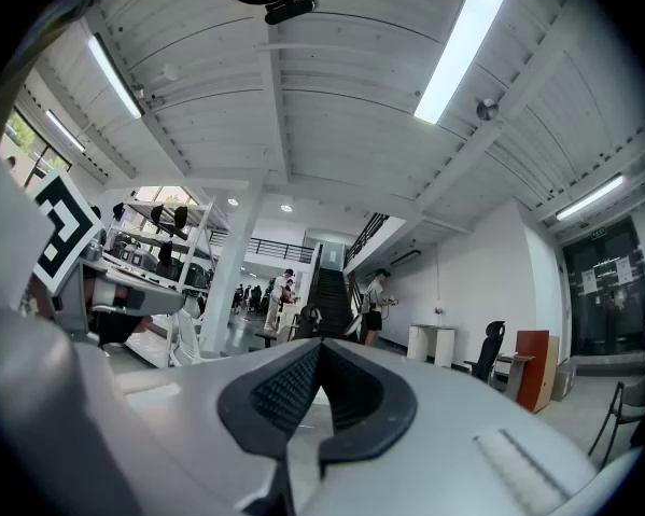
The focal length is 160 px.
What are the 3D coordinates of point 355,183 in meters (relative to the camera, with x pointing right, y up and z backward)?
(0.483, 1.084, -2.210)

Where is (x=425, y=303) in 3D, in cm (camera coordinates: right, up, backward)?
(236.7, -103.5, -325.5)

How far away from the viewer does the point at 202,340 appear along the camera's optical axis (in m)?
1.462

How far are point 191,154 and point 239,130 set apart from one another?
1.143 meters

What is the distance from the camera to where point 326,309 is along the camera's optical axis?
15.474ft

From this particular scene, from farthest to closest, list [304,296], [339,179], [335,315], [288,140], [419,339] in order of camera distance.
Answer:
[335,315], [304,296], [419,339], [339,179], [288,140]

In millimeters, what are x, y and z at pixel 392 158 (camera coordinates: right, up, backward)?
(832, 1189, -1671)

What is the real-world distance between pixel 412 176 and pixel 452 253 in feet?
6.350

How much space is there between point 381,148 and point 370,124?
32.2 centimetres

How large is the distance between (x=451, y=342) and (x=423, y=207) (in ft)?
7.173

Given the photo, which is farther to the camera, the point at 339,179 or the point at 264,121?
the point at 339,179

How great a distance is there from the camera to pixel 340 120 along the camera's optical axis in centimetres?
135.2

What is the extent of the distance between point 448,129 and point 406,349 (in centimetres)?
450.5

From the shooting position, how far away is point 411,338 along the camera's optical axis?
2.812 metres

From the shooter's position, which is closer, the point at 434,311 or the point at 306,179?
the point at 306,179

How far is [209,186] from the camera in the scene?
2313 millimetres

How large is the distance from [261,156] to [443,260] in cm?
384.9

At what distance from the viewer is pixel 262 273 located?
21.832ft

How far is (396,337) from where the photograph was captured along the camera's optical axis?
409.7cm

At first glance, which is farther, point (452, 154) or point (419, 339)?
point (419, 339)

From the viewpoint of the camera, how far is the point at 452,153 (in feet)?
4.341

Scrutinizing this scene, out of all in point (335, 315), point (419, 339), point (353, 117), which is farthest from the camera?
point (335, 315)

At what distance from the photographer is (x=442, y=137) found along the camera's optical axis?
1.204 m
